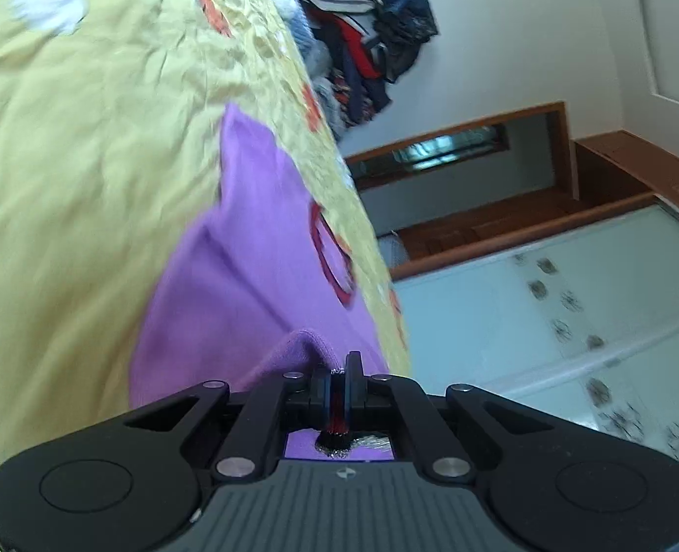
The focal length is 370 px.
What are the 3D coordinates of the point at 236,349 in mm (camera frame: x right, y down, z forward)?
(-67, 48, 230)

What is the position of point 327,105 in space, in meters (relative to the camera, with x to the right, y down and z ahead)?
(-0.073, -0.981, 1.956)

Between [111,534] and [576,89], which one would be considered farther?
[576,89]

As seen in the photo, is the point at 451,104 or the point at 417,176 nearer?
the point at 451,104

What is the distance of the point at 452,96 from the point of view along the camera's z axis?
2260mm

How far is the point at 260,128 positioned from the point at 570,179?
298.7 cm

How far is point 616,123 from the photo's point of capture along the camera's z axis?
85.56 inches

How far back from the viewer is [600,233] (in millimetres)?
1483

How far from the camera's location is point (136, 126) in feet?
0.593

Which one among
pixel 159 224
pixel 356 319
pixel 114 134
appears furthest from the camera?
pixel 356 319

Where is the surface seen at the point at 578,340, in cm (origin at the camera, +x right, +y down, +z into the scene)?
(85.7, 23.1, 110.6)

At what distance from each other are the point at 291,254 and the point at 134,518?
31.8cm

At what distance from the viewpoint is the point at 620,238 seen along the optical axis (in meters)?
1.398

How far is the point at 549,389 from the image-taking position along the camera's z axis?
1.003m

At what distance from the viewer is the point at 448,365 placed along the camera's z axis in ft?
4.226

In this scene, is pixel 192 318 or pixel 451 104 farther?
pixel 451 104

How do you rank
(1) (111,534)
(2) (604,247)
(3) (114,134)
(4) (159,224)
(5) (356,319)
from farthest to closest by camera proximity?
(2) (604,247), (5) (356,319), (4) (159,224), (3) (114,134), (1) (111,534)

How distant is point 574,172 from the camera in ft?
8.005

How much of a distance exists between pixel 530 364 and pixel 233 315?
118.4 cm

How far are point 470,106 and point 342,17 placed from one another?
1.172m

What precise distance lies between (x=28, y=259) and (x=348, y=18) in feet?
6.609

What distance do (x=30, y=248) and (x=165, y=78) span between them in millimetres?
168

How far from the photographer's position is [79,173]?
13.5 cm
